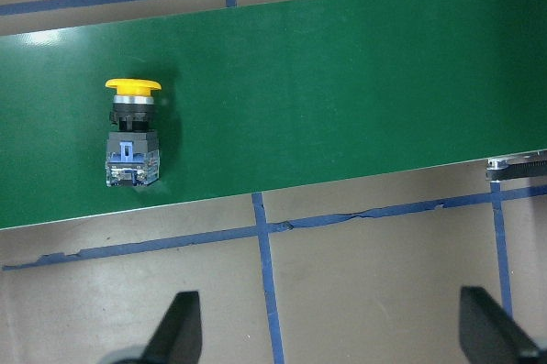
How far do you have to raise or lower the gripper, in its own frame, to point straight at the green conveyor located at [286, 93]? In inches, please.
3.0 in up
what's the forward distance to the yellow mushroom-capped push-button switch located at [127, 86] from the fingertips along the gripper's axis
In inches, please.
approx. 6.8 in
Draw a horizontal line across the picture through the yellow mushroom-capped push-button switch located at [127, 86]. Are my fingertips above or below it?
below
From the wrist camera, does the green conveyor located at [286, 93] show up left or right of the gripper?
left
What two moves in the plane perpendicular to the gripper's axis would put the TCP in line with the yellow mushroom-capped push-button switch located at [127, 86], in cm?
14.0 cm to the left, 8.3 cm up
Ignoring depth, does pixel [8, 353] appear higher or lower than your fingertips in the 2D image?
lower
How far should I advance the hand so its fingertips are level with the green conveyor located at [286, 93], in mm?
approx. 196 mm
